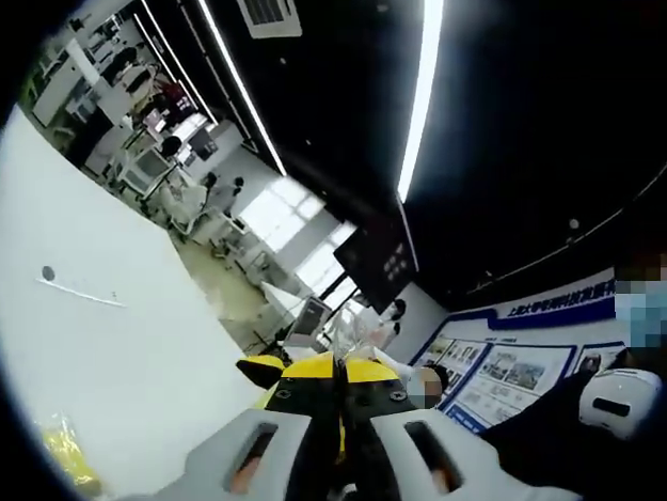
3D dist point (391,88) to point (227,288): 3.60 m
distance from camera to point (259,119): 3.78 m
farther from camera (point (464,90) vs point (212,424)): Point (464,90)
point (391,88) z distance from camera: 1.81 m
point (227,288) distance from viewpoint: 3.37 m
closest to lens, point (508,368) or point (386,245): Point (386,245)
